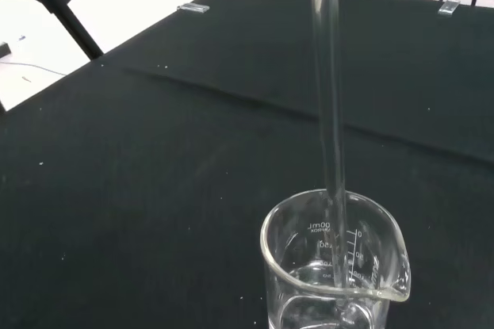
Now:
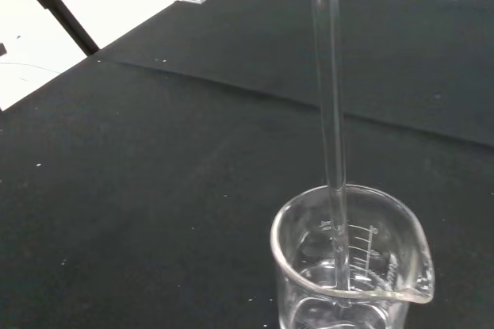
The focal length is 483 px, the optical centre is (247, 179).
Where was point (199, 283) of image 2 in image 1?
[193, 282]
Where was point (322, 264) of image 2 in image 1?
[310, 265]
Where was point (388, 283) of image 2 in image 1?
[372, 284]
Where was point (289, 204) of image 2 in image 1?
[277, 207]
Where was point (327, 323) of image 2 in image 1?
[313, 321]
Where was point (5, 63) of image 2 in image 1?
[8, 63]
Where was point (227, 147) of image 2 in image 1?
[224, 152]
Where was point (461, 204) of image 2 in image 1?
[446, 212]
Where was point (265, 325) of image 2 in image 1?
[255, 322]
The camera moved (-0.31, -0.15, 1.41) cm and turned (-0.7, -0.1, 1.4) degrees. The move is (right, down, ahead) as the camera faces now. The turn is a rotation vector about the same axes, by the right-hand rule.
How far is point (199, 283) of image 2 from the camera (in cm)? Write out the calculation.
Same point in image 1: (193, 282)
Lens distortion: small
Without the rotation = (193, 282) rotated by (0.7, 0.1, -1.4) degrees = (196, 277)
Parallax in y = 277 - 283 = -6 px, too small to triangulate
Depth by eye ≈ 32.2 cm
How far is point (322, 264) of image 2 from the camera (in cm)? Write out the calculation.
Same point in image 1: (310, 265)
Lens distortion: small
Without the rotation = (310, 265) rotated by (0.7, 0.1, -1.4) degrees = (313, 257)
Parallax in x = 313 - 322 = -9 px, too small to triangulate
Depth by eye ≈ 27.2 cm
